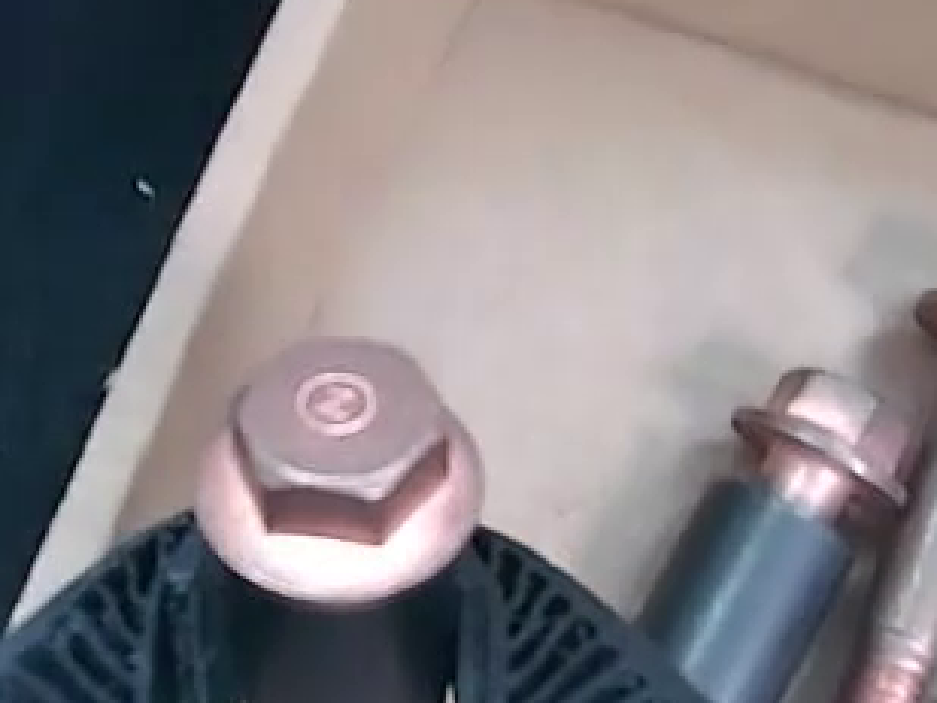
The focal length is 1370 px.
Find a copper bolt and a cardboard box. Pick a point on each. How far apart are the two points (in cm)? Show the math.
Copper bolt: pixel (829, 443), depth ≈ 14.7 cm
Cardboard box: pixel (635, 95), depth ≈ 17.3 cm
Gap across the image ≈ 4.4 cm
Depth gap = 17.3 − 14.7 = 2.6 cm
Distance = √(gap across the image² + depth gap²) = √(4.4² + 2.6²) = 5.1 cm
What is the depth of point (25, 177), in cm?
18.1
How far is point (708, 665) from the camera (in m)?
0.14
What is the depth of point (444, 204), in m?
0.17
